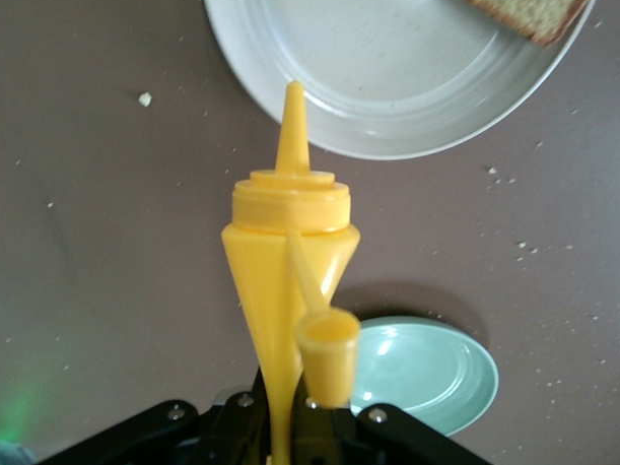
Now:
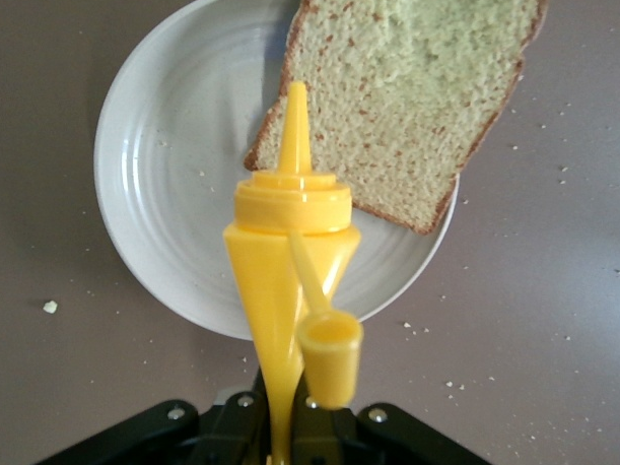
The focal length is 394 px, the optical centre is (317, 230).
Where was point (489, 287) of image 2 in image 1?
[595, 141]
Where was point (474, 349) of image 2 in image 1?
[558, 211]
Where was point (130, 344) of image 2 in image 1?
[214, 150]
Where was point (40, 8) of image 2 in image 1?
out of view
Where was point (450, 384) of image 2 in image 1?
[522, 245]
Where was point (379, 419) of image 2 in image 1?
on the gripper
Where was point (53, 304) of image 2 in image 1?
[147, 96]
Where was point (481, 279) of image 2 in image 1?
[588, 129]
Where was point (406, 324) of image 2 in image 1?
[491, 170]
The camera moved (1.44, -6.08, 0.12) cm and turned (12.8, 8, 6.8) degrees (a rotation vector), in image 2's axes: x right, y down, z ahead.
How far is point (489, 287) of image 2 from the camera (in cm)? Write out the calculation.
In image 1: (595, 141)
Lens distortion: small
Corrected for the turn = (595, 141) rotated by (-12.8, -8, -6.8) degrees = (507, 208)
Parallax in y = 208 − 287 = -79 px
Pixels from centre = 208 − 230 = -22 px
Depth = (focal length × move down − pixels from centre × move ahead) / parallax = (394 × (-6.08) − (-22) × 0.12) / (-79) = (-2395.52 − (-2.64)) / (-79) = -2392.88 / (-79) = 30.3 cm
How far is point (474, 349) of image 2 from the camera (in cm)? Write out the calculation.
In image 1: (558, 211)
Lens distortion: small
Corrected for the turn = (558, 211) rotated by (-12.8, -8, -6.8) degrees = (491, 274)
Parallax in y = 274 − 349 = -75 px
Pixels from centre = 274 − 230 = 44 px
Depth = (focal length × move down − pixels from centre × move ahead) / parallax = (394 × (-6.08) − 44 × 0.12) / (-75) = (-2395.52 − 5.28) / (-75) = -2400.8 / (-75) = 32.0 cm
